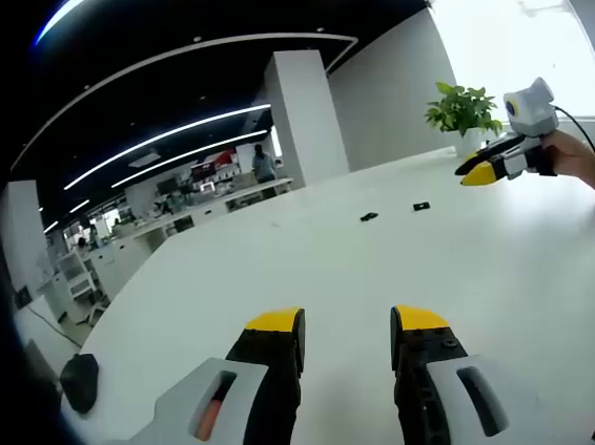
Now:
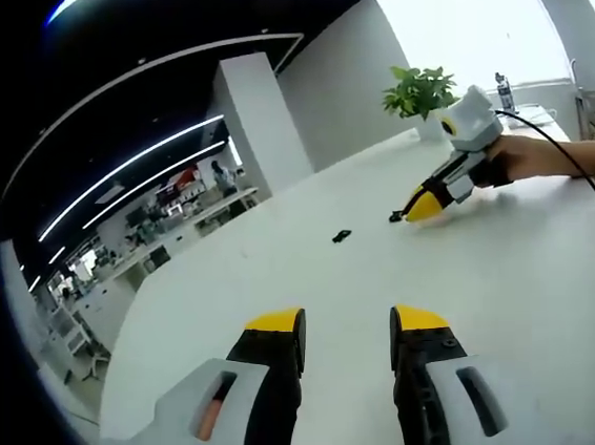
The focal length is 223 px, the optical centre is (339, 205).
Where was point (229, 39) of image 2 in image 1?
[285, 32]
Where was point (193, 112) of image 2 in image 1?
[242, 97]
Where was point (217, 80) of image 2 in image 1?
[268, 70]
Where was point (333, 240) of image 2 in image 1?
[360, 221]
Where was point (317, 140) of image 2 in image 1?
[359, 143]
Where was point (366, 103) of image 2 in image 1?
[411, 115]
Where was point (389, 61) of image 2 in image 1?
[437, 75]
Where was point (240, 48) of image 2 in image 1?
[294, 43]
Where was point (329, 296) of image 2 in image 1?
[347, 259]
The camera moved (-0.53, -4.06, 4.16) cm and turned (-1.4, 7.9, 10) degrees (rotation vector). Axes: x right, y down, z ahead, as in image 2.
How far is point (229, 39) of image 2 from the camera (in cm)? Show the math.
In image 1: (285, 32)
Lens distortion: too large to triangulate
Estimated depth ≈ 205.7 cm
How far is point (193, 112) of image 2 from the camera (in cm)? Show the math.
In image 1: (242, 97)
Lens distortion: too large to triangulate
Estimated depth ≈ 360.1 cm
